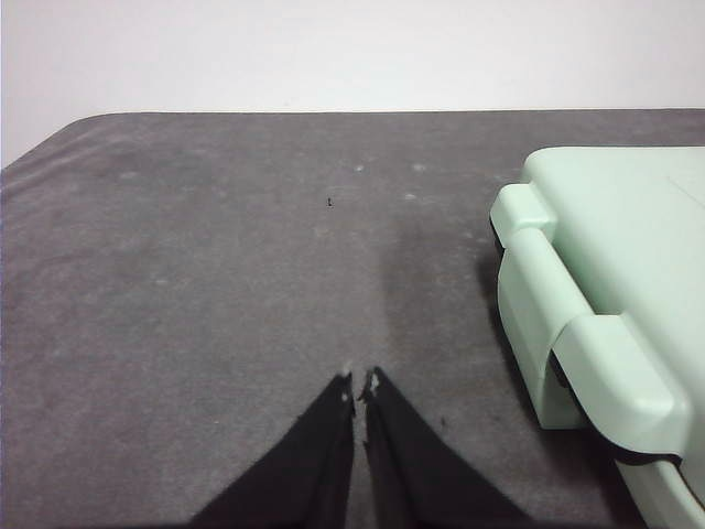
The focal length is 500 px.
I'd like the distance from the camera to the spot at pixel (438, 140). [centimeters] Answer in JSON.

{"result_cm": 59.7}

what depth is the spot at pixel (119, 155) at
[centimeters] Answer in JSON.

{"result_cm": 55.3}

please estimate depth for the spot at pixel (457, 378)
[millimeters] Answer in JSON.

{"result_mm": 280}

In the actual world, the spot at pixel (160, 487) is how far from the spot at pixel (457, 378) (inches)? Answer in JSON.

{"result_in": 6.2}

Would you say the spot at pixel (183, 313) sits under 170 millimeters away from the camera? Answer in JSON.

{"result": false}

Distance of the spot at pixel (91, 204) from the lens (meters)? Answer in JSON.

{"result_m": 0.456}

